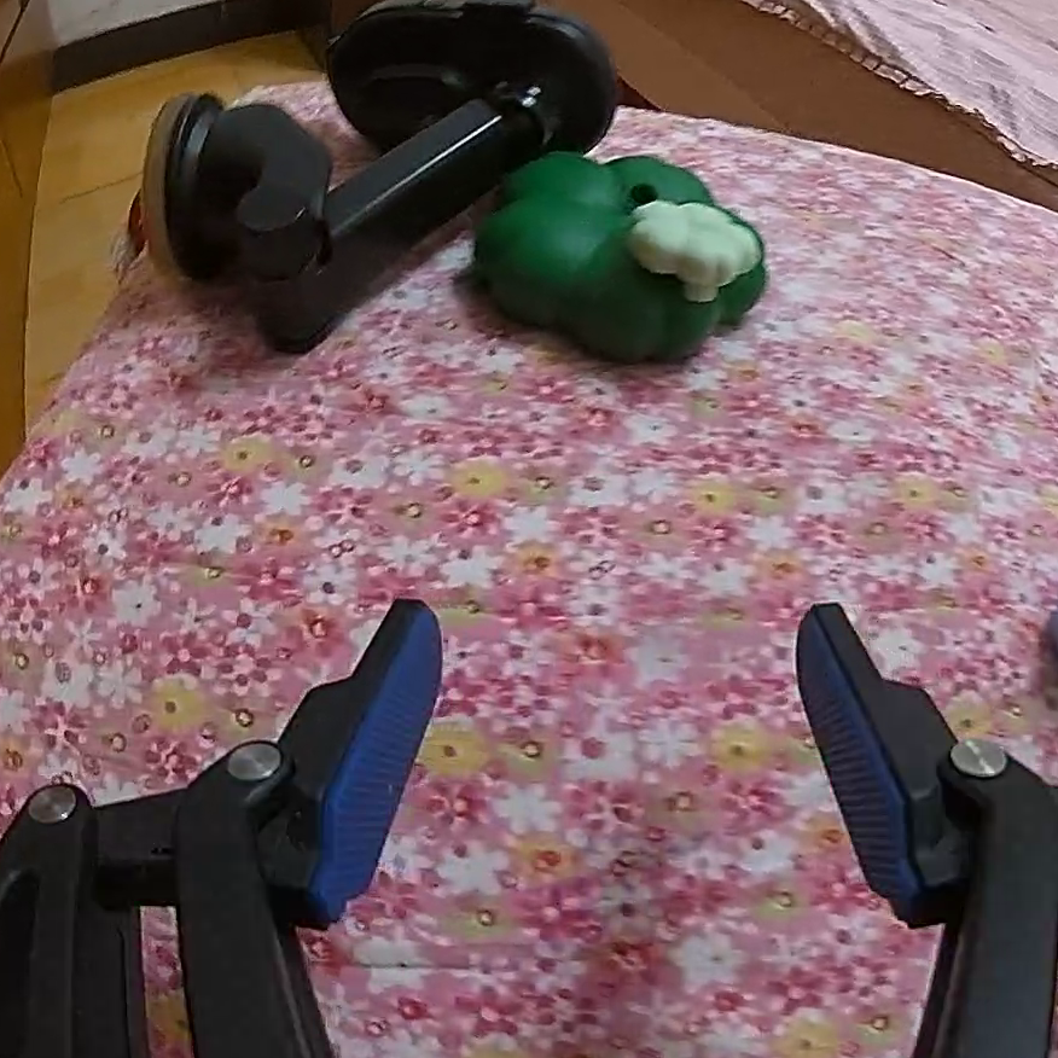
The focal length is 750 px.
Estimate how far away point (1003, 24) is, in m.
1.015
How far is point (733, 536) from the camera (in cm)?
18.5
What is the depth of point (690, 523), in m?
0.185
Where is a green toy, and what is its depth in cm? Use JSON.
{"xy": [620, 255], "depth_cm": 20.7}
